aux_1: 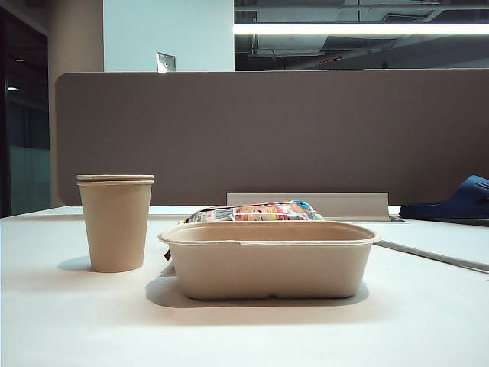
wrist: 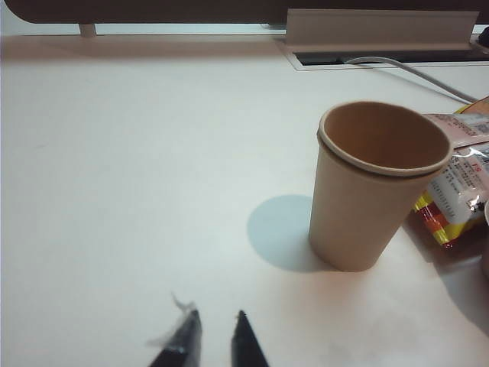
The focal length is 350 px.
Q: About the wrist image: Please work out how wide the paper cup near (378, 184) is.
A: 6.7 cm
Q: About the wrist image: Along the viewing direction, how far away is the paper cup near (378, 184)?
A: 18.0 cm
